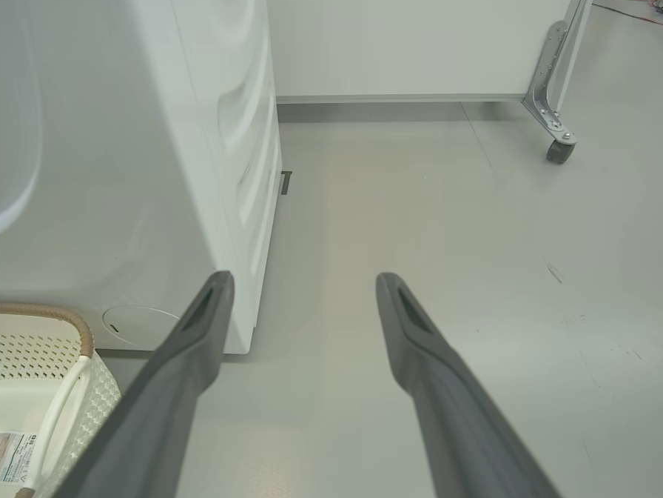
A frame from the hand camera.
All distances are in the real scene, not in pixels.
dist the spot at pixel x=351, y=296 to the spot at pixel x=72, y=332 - 35.5cm
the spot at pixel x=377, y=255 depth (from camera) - 59.4cm
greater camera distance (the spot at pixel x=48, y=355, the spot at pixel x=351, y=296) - the spot at pixel x=351, y=296
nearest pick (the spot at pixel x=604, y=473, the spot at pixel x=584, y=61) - the spot at pixel x=604, y=473
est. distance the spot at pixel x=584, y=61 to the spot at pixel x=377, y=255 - 106.9cm
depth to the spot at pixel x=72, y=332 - 34.7cm
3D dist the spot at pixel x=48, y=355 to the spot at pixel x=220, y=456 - 23.6cm
